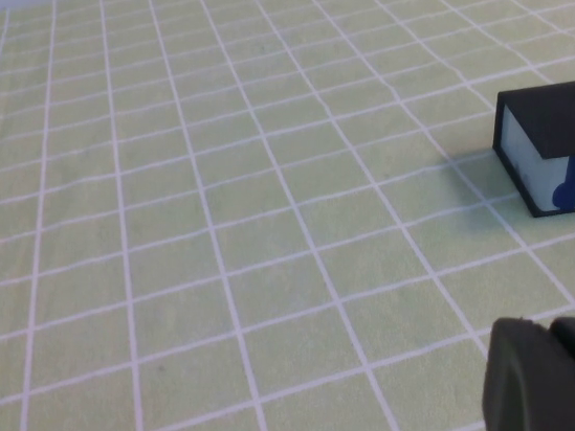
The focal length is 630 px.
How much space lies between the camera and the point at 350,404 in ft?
0.842

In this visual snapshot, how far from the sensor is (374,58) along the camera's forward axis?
19.34 inches

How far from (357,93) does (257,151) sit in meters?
0.092

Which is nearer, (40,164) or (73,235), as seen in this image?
(73,235)

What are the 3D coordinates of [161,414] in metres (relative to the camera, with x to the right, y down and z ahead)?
(-0.053, 0.084, 0.266)

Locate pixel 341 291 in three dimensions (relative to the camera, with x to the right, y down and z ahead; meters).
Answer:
(0.026, 0.037, 0.306)

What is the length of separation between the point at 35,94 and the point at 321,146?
260 millimetres

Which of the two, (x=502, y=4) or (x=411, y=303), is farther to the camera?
(x=502, y=4)

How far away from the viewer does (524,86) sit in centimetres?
42.8

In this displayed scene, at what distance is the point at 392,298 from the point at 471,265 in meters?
0.044

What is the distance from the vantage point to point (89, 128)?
46.7cm

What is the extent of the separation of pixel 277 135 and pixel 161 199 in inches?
3.58

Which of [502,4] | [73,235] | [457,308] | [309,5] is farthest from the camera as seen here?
[309,5]

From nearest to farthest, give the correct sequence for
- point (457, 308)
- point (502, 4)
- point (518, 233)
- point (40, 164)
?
point (457, 308) < point (518, 233) < point (40, 164) < point (502, 4)

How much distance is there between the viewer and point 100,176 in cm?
41.6

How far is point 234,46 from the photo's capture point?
0.544 meters

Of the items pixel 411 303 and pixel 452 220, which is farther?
pixel 452 220

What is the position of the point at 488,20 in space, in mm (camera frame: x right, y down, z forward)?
(161, -157, 514)

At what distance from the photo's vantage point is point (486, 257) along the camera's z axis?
31.0cm

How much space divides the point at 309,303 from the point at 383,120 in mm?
167

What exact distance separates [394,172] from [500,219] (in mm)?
71

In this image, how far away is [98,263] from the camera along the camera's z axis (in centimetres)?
34.8

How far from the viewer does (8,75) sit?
55.9cm
